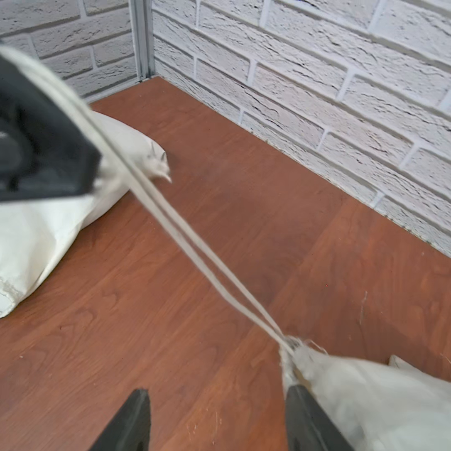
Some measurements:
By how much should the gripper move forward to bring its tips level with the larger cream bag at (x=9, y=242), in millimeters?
It's 234 mm.
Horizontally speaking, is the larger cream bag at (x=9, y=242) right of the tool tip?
No.
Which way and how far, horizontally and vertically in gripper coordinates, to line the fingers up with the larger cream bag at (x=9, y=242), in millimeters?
It's 253 mm to the left and 59 mm down in the gripper's frame.
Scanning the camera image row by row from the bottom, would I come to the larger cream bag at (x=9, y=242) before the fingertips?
No.
